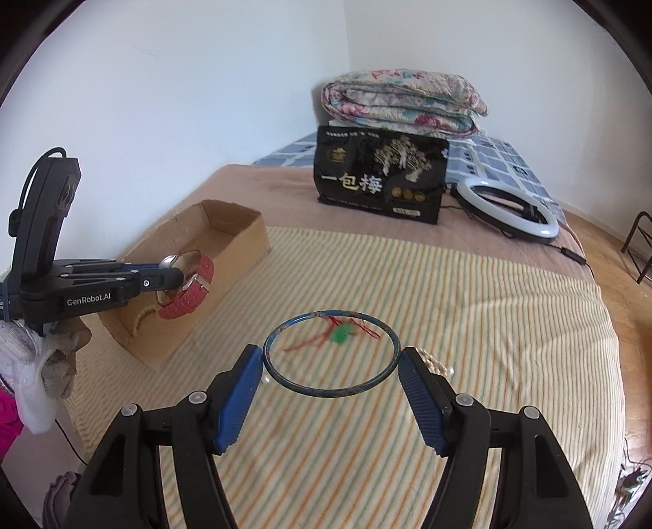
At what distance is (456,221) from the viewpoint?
1.330 ft

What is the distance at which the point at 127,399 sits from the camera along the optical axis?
21.2 centimetres

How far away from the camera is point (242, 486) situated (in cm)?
15.8

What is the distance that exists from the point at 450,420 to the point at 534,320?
285mm

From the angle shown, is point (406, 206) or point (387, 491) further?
point (406, 206)

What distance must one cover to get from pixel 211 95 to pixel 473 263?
0.781 metres

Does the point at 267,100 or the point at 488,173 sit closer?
the point at 488,173

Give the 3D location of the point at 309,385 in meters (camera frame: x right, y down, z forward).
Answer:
(-0.017, 0.099, 0.228)

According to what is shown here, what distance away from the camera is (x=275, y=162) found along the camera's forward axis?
2.393 ft

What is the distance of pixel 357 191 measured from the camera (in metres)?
0.424

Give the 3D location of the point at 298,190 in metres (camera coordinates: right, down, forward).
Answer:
(-0.064, -0.206, 0.531)

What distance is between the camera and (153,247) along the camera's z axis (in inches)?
13.65

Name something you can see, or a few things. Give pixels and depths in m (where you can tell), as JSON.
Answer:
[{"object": "open cardboard box", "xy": [245, 240], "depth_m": 0.316}, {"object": "black printed bag", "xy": [379, 179], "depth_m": 0.399}, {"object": "folded floral quilt", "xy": [401, 102], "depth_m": 0.855}, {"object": "thin dark blue bangle", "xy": [331, 392]}, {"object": "ring light", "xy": [507, 212]}]

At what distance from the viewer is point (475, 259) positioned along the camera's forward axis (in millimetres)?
324

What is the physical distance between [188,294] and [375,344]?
186 mm

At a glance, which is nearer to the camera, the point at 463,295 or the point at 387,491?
the point at 387,491

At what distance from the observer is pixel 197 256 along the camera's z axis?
0.191m

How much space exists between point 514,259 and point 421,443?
322mm
